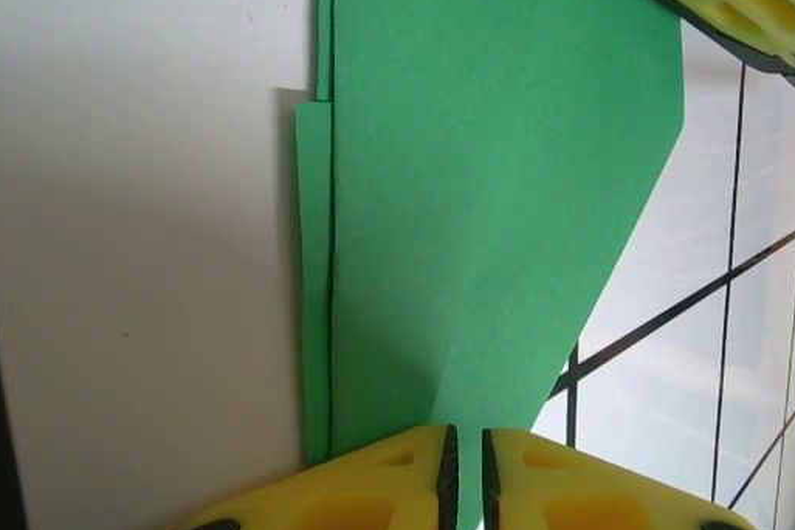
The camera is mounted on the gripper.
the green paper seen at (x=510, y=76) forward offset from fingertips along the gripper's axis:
1.4 in
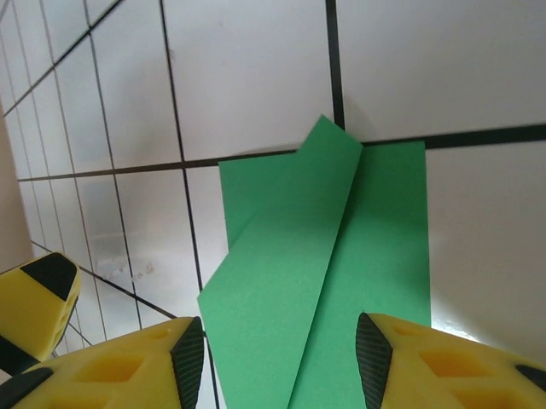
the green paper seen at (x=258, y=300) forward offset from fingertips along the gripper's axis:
1.6 in
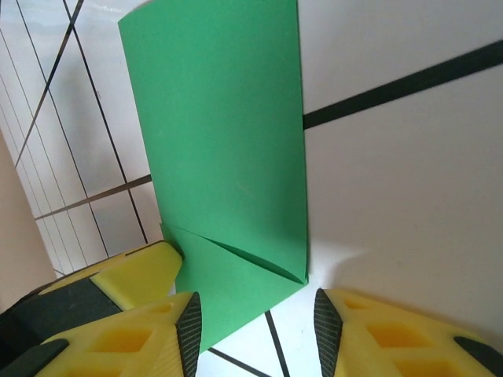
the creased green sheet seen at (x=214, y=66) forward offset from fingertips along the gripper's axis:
1.7 in
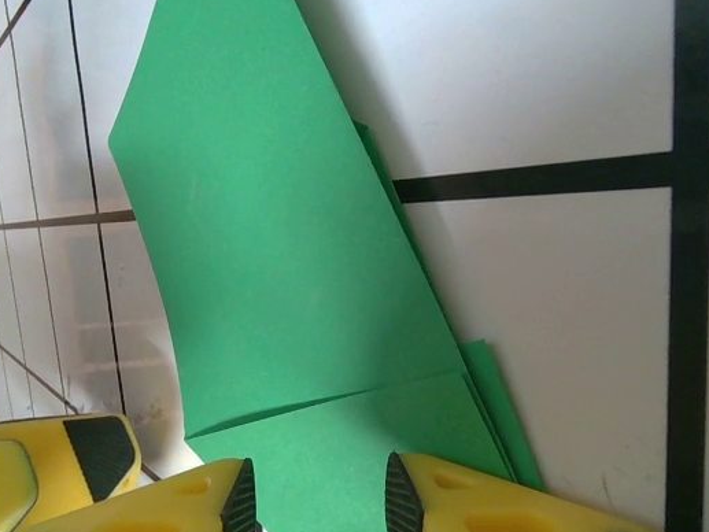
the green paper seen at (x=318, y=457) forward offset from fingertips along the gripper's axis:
0.7 in
